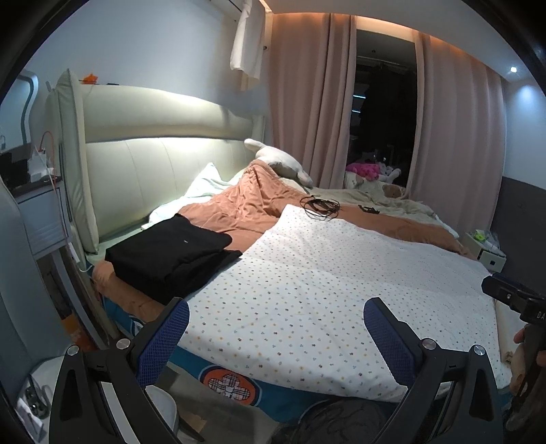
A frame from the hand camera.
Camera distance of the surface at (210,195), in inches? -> Its depth is about 42.0 inches.
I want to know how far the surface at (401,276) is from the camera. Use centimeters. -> I'd estimate 64.6 centimeters.
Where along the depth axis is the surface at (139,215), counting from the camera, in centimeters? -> Maybe 74.5 centimeters.
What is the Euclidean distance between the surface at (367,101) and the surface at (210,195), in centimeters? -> Best guess: 191.7 centimeters.
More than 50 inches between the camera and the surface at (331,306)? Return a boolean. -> False
